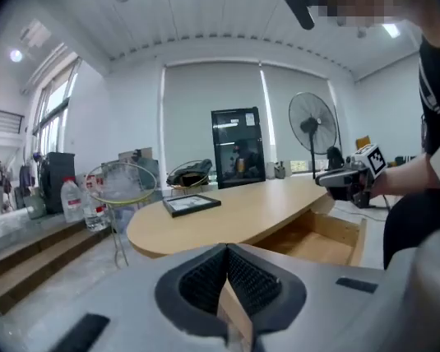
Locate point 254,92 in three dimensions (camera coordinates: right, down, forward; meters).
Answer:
(0.590, -1.479, 1.916)

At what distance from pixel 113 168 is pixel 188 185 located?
87.3 centimetres

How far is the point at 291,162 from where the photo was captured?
200.0cm

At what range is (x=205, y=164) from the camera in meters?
1.516

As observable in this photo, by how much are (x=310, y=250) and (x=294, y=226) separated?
0.448ft

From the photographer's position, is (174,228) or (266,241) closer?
(174,228)

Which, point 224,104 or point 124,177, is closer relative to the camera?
point 124,177

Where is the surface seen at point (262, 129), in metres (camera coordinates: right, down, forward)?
(0.688, -0.779, 1.931)

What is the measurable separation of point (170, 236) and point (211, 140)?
5.923 feet

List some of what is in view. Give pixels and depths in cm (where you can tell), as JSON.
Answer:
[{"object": "fan", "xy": [313, 130]}, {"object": "open drawer", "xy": [316, 241], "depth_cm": 26.7}]

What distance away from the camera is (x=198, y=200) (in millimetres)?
439

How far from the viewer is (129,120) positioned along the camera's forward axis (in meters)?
1.651

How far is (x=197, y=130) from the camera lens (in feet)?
6.155

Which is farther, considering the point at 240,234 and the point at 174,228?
the point at 174,228

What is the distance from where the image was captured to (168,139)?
1852 mm

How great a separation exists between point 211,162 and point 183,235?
1.318 metres

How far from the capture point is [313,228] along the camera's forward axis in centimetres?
31.2

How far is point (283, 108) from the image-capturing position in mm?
1943
